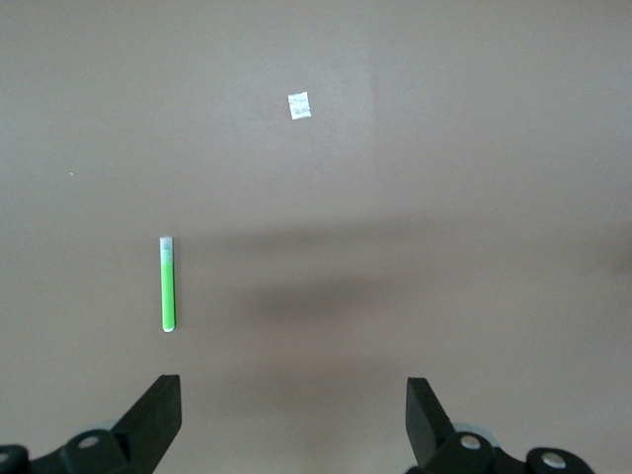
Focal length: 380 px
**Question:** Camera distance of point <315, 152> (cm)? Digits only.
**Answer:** 48.7

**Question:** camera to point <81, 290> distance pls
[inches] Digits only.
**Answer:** 20.5

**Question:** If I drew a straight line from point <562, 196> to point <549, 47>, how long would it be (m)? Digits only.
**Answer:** 0.186

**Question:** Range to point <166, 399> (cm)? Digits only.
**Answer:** 13.7

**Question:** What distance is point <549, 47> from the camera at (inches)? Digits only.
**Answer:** 18.3

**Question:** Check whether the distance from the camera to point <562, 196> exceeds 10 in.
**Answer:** yes

